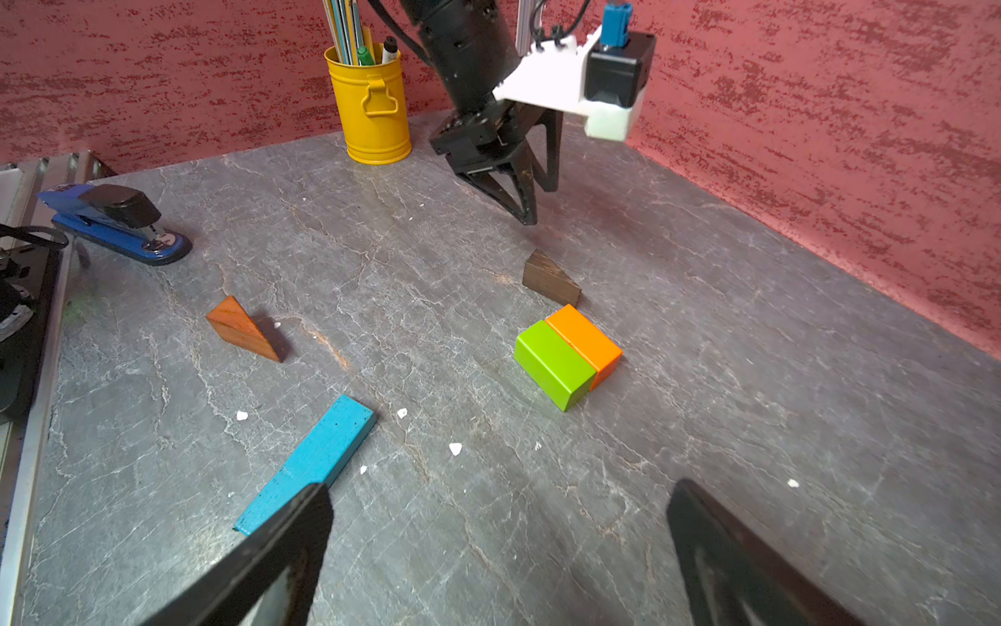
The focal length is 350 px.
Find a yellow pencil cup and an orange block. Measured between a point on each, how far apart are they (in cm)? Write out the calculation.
Yellow pencil cup: at (366, 85), depth ≈ 42.6 cm
Orange block: at (568, 322), depth ≈ 29.3 cm
Difference in the image plane ≈ 34.0 cm
Depth difference = 42.6 − 29.3 = 13.3 cm
Distance = √(difference in the image plane² + depth difference²) = √(34.0² + 13.3²) = 36.5 cm
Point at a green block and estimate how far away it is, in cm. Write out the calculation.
Position in the image: (558, 368)
Edge pixels: (524, 331), (583, 395)
Size in the image = √((583 − 524)² + (395 − 331)²) = 87 px
Actual size ≈ 6.4 cm
Depth = focal length × actual size / size in the image = 350 × 6.4 / 87 = 25.7 cm
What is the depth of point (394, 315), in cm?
32.6
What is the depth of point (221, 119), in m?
0.534
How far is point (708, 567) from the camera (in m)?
0.079
